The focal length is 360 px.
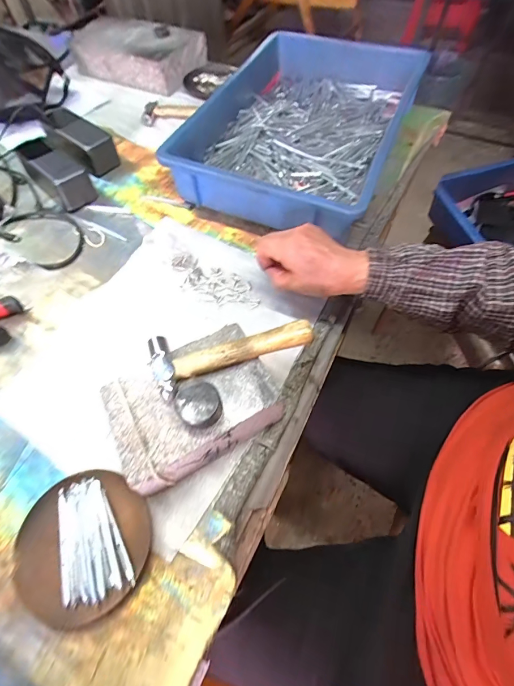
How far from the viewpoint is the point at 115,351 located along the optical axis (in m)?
0.422

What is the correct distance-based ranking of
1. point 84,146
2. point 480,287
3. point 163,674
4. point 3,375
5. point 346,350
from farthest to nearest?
point 346,350 → point 84,146 → point 3,375 → point 480,287 → point 163,674

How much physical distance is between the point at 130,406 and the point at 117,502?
3.59 inches

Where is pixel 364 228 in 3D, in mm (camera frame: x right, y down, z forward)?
(155, -165, 511)

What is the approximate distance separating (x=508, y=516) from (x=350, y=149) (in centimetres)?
53.5

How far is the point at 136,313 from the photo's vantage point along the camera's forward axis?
449 millimetres

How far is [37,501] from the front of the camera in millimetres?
331

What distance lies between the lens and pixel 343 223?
0.444 metres

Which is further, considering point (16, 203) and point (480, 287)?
point (16, 203)

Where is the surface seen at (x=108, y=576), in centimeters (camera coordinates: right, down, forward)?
(-12.4, 19.5, 29.7)

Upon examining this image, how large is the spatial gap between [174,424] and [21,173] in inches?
21.31

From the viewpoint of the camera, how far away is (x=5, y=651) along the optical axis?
0.285m

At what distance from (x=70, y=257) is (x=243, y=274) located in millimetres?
245

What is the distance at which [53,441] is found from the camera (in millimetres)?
362

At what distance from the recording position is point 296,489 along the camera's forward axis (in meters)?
0.829

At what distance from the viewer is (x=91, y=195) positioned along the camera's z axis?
554 millimetres

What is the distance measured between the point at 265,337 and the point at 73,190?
412 mm

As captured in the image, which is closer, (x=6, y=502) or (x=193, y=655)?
(x=193, y=655)

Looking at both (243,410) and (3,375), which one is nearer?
(243,410)

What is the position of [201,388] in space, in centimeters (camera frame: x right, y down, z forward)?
(-4.7, 3.9, 30.5)

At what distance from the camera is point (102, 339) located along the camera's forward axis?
43.9 centimetres

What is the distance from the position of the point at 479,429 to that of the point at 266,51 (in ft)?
2.331

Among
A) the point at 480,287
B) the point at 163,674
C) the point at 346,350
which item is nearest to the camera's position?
the point at 163,674
